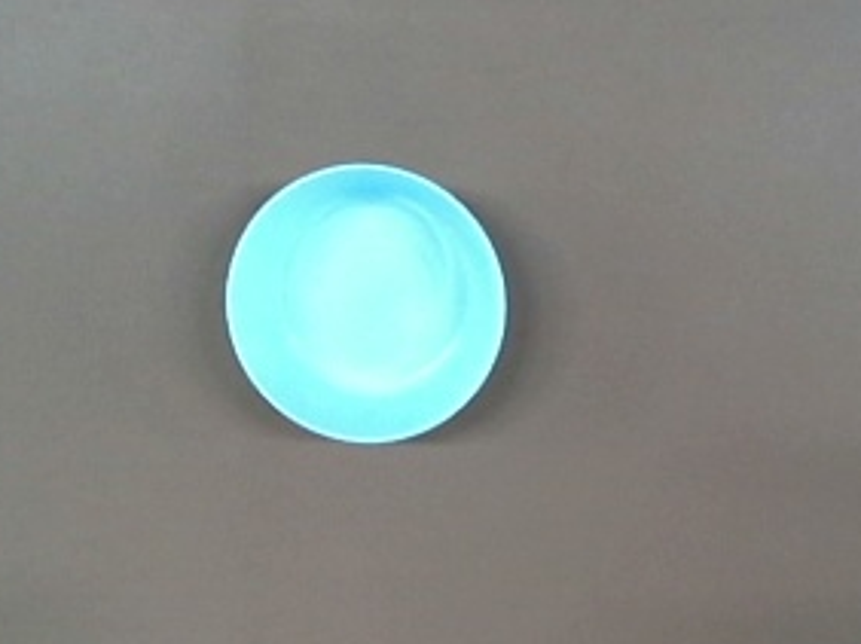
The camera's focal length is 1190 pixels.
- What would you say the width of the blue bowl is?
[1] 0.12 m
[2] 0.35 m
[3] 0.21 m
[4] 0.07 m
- [1] 0.12 m
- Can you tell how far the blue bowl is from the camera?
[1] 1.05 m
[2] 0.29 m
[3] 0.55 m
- [3] 0.55 m
